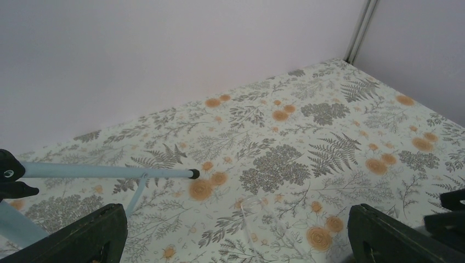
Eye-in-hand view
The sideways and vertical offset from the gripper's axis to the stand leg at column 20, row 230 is 18.5 centimeters to the left and 9.0 centimeters down.
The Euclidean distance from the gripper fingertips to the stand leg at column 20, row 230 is 21.8 centimeters.
